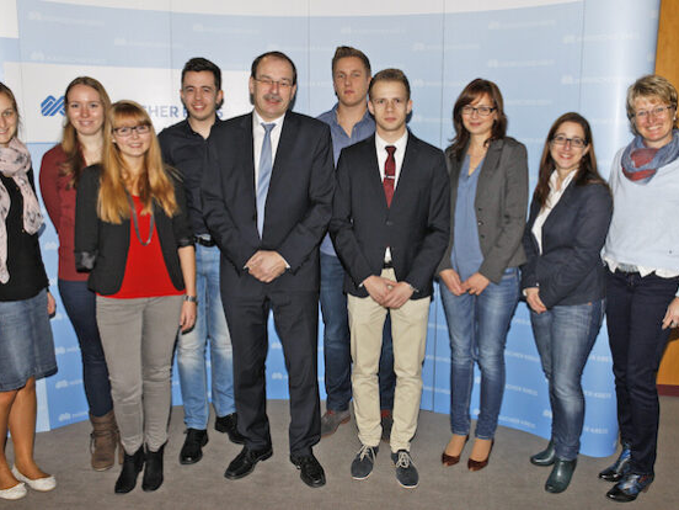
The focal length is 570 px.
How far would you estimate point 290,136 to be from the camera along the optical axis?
291 cm

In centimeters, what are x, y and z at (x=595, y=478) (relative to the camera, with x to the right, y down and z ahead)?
(141, 123, 318)

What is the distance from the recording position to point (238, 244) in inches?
113

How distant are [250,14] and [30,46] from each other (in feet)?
4.64

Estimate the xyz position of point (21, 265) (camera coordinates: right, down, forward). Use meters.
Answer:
(-1.55, 0.05, 2.74)

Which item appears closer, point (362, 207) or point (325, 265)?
point (362, 207)

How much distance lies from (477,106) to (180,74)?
81.6 inches

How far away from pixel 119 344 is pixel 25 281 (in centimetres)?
56

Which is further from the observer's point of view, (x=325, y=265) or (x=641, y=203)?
(x=325, y=265)

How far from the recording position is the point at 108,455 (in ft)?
10.5

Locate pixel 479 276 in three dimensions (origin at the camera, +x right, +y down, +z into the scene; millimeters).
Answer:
(730, 113, 3005)

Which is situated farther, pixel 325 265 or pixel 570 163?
pixel 325 265

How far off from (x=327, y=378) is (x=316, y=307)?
869 mm

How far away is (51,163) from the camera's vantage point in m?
3.08

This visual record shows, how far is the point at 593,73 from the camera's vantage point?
10.7 feet

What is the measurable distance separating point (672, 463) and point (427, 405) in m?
1.51

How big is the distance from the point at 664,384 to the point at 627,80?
102 inches

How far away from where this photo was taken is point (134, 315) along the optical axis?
9.01 ft

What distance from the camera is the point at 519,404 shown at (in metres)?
3.80

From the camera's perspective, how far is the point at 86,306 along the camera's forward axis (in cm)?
304

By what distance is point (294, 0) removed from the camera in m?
3.92
